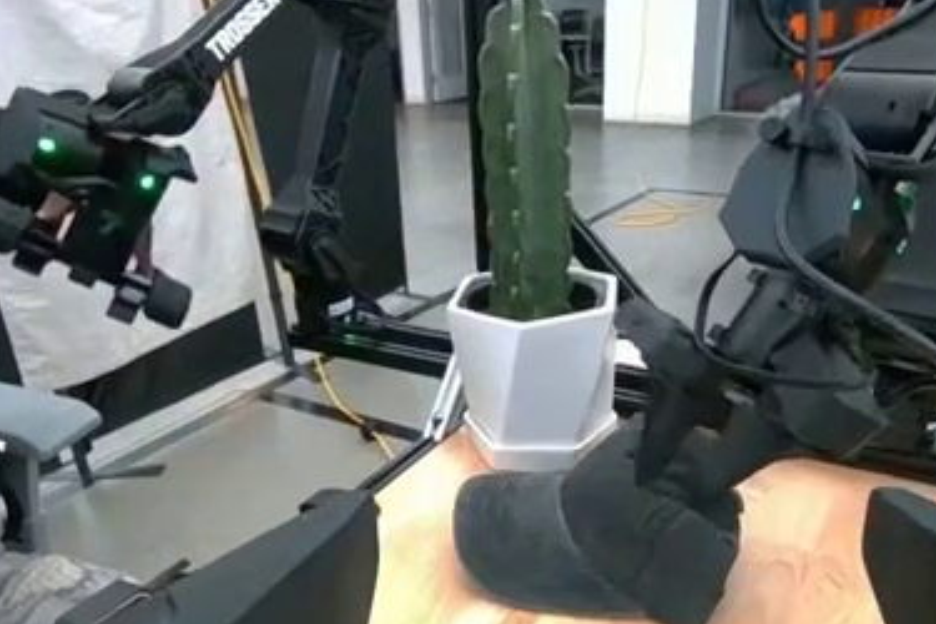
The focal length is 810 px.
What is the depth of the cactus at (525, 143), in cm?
60.5
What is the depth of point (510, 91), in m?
0.57
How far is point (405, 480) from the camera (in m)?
0.68
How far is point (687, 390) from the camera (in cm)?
45.6
